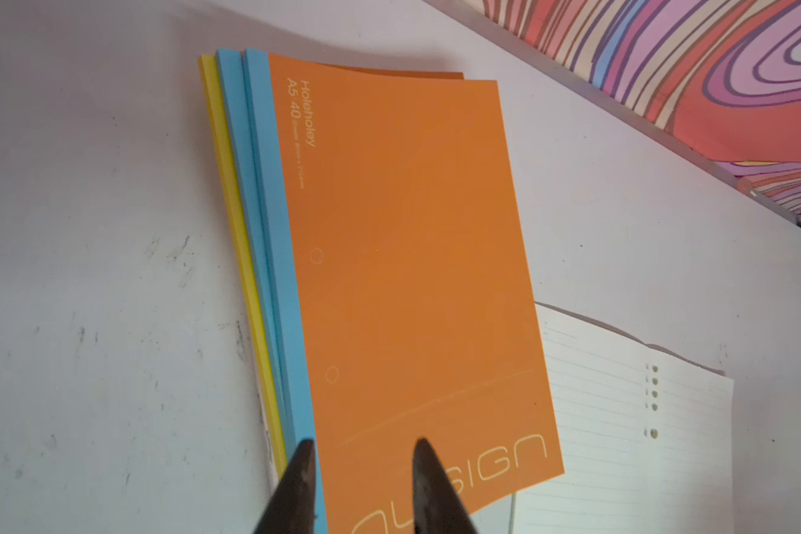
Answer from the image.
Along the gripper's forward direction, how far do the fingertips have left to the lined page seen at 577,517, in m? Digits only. 0.10
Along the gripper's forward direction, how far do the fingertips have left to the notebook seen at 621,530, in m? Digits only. 0.11
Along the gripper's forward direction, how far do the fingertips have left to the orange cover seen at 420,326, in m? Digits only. 0.10
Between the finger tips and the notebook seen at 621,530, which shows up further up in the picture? The finger tips
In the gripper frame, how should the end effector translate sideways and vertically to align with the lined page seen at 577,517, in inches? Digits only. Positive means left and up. (-6, -8)
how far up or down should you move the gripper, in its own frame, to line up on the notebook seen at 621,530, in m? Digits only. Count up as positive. -0.22
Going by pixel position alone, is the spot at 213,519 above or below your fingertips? Below
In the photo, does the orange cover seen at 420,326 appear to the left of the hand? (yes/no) No
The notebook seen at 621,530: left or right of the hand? right
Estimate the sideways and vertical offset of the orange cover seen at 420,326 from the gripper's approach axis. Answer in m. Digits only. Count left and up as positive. (-0.03, -0.04)
